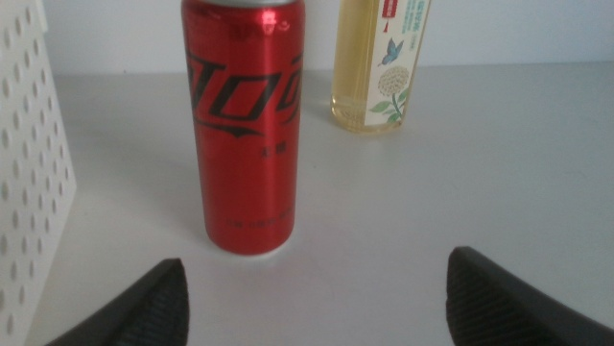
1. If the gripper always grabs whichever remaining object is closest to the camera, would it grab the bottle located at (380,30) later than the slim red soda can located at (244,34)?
yes
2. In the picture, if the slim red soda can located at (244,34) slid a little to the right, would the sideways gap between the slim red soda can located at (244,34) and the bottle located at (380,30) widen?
no
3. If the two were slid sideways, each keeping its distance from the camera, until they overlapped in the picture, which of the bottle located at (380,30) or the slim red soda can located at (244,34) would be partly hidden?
the bottle
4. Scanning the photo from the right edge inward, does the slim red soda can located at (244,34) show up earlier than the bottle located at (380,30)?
no
